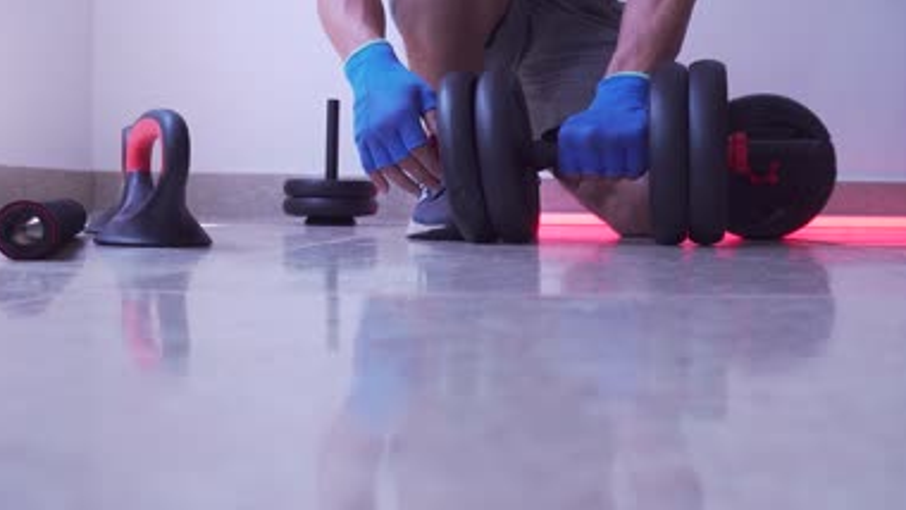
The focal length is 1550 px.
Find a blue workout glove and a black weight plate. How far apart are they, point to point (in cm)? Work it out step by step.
Blue workout glove: at (385, 106), depth ≈ 172.9 cm
Black weight plate: at (709, 151), depth ≈ 158.4 cm
Difference in the image plane ≈ 34.4 cm
Depth difference = 172.9 - 158.4 = 14.5 cm
Distance = √(difference in the image plane² + depth difference²) = √(34.4² + 14.5²) = 37.3 cm
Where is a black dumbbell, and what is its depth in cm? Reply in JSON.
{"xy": [683, 160], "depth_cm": 160.3}
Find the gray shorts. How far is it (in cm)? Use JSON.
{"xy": [554, 46], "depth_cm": 221.7}
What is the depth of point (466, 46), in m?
2.012
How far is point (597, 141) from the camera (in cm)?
167.1
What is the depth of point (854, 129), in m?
2.936
